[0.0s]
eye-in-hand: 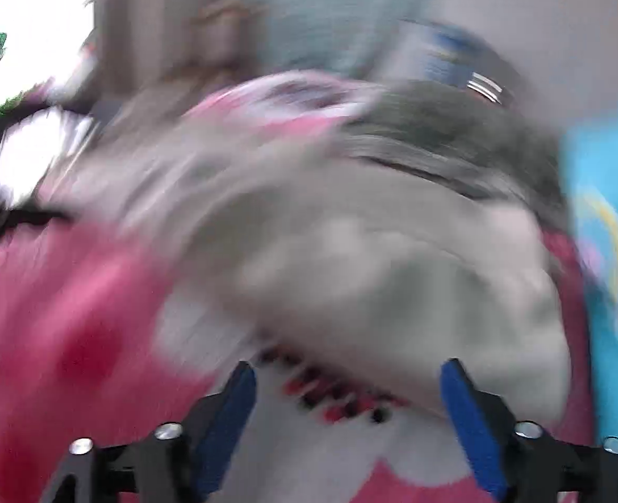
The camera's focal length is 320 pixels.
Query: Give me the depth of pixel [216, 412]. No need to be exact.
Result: ~0.08 metres.
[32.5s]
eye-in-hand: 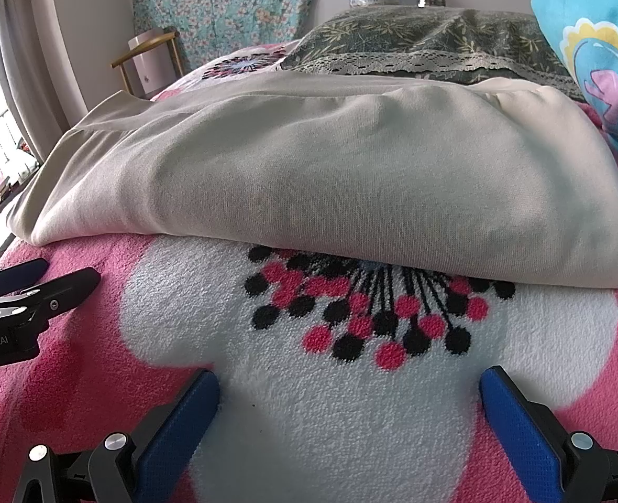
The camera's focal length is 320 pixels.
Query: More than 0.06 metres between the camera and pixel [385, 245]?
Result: Yep.
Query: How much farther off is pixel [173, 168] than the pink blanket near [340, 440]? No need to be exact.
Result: ~0.06 metres.
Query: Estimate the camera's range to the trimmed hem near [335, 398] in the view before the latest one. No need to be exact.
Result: ~0.16 metres.
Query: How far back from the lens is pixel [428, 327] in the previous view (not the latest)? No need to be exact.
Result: ~0.17 metres.
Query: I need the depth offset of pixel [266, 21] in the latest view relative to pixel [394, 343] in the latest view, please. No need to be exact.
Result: ~1.32 metres.
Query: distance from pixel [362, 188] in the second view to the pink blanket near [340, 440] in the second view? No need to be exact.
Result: ~0.09 metres.
